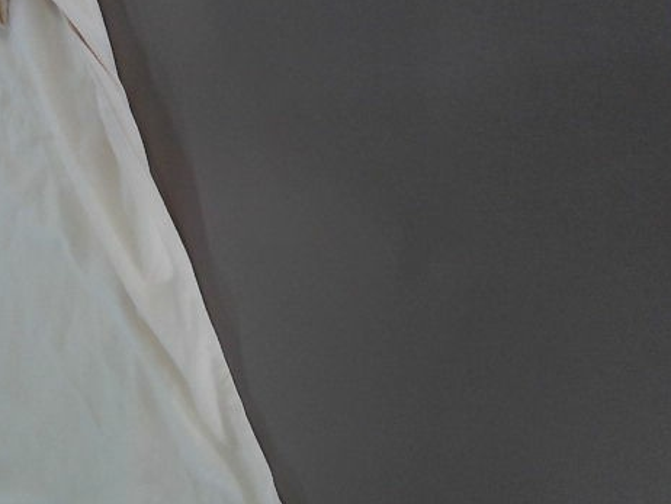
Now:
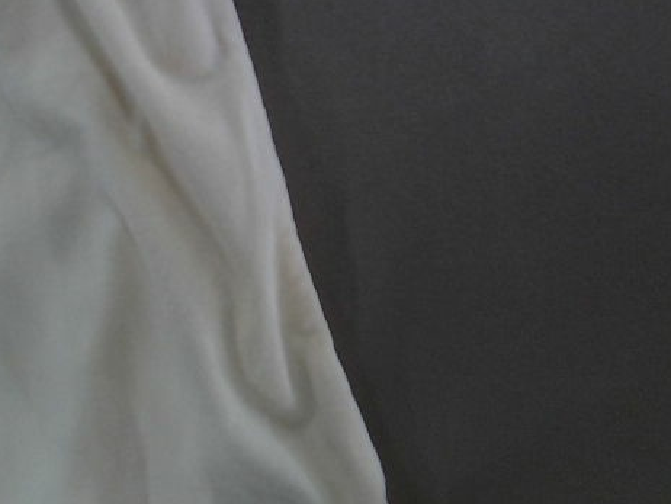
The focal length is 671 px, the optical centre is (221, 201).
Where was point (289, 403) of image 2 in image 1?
[224, 439]
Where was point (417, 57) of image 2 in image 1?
[275, 265]
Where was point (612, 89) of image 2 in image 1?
[372, 286]
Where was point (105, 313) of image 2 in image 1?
[135, 391]
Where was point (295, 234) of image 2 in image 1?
[221, 355]
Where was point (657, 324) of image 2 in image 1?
[403, 408]
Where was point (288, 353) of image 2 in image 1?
[220, 415]
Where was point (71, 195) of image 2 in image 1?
[114, 333]
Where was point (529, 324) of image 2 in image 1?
[340, 404]
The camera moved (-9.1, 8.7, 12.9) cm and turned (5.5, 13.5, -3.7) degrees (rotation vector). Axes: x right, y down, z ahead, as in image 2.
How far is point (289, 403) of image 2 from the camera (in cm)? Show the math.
In image 1: (224, 439)
Lens distortion: small
Corrected for the turn = (224, 439) rotated by (-5.5, -13.5, 3.7) degrees = (41, 518)
Parallax in x = 41 − 289 = -248 px
Pixels from centre = 41 − 221 = -180 px
Depth = (focal length × move right − pixels from centre × move ahead) / parallax = (671 × (-9.1) − (-180) × 12.9) / (-248) = (-6106.1 − (-2322)) / (-248) = -3784.1 / (-248) = 15.3 cm
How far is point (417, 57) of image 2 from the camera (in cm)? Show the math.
In image 1: (275, 265)
Lens distortion: small
Corrected for the turn = (275, 265) rotated by (-5.5, -13.5, 3.7) degrees = (109, 330)
Parallax in x = 109 − 417 = -308 px
Pixels from centre = 109 − 221 = -112 px
Depth = (focal length × move right − pixels from centre × move ahead) / parallax = (671 × (-9.1) − (-112) × 12.9) / (-308) = (-6106.1 − (-1444.8)) / (-308) = -4661.3 / (-308) = 15.1 cm
